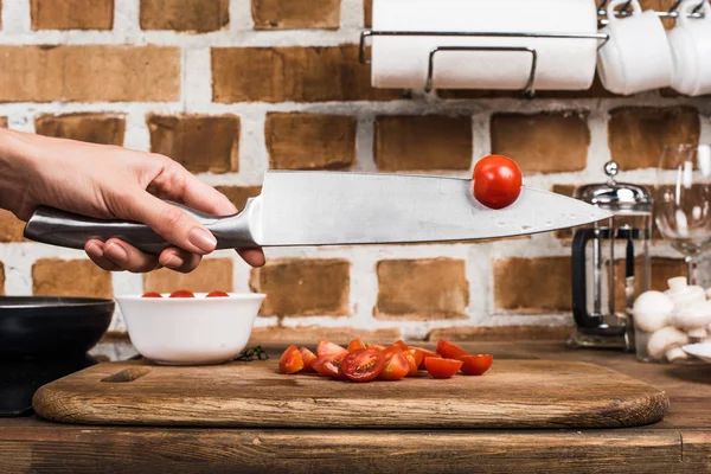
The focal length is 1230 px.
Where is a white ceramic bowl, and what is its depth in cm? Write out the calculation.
Position in the image: (190, 326)
Opposite edges: (127, 327), (252, 325)
Size in pixels = sqrt((252 - 127)^2 + (327 - 325)^2) = 125 px
Actual size: about 10.8 cm
Depth = focal length * actual size / size in pixels = 1230 * 10.8 / 125 = 106.3 cm
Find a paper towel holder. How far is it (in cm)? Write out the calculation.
Position in the image: (476, 34)
Opposite edges: (360, 46), (604, 44)
Size in pixels = sqrt((604 - 360)^2 + (46 - 44)^2) = 244 px
Actual size: about 25.0 cm
Depth = focal length * actual size / size in pixels = 1230 * 25.0 / 244 = 126.0 cm
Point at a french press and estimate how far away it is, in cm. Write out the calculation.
Position in the image: (609, 263)
Opposite edges: (600, 346), (616, 164)
Size in pixels = sqrt((616 - 600)^2 + (346 - 164)^2) = 183 px
Actual size: about 18.5 cm
Depth = focal length * actual size / size in pixels = 1230 * 18.5 / 183 = 124.3 cm
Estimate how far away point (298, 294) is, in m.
1.305
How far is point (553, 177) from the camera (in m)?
1.301
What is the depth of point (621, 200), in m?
1.195
